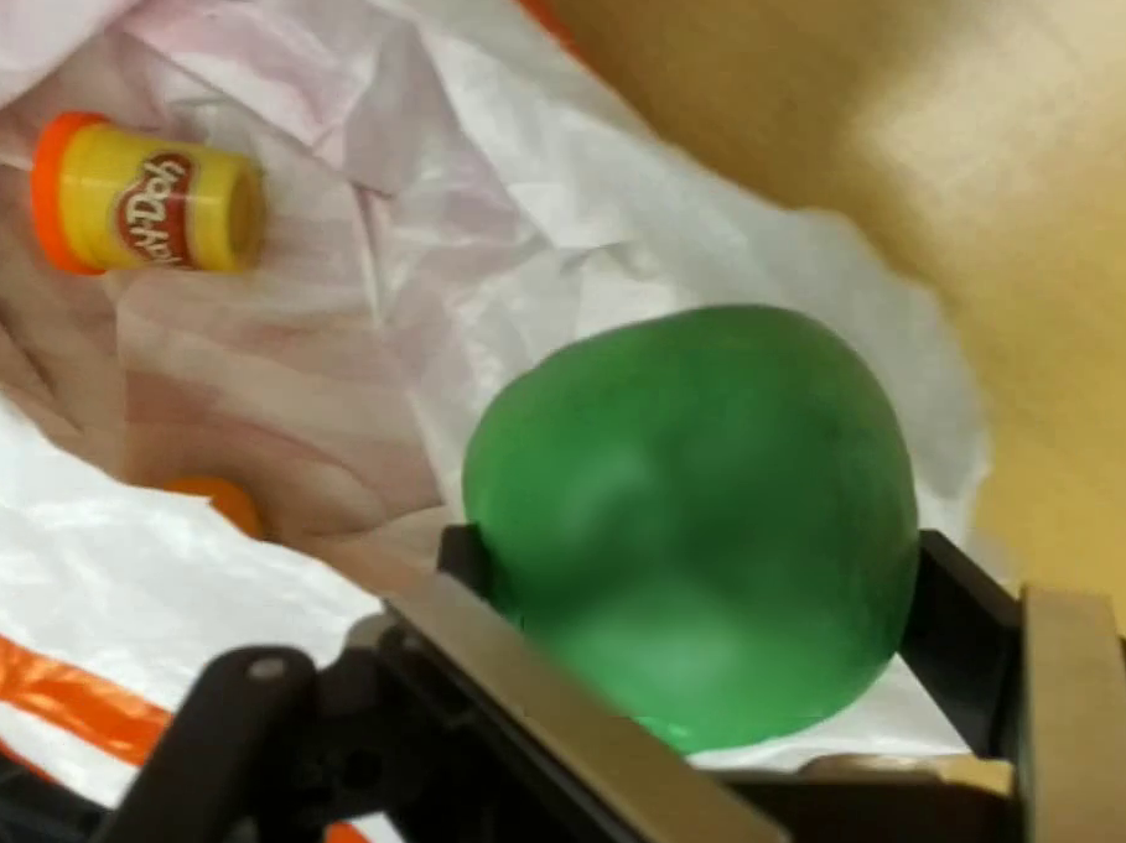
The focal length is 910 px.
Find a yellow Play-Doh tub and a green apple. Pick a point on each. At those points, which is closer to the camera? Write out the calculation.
Yellow Play-Doh tub: pixel (216, 197), depth ≈ 27.7 cm
Green apple: pixel (694, 487), depth ≈ 13.4 cm
Compare the depths: 13.4 < 27.7
Closer: green apple
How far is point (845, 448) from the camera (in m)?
0.139
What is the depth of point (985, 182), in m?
0.253
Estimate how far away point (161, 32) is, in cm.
27.0
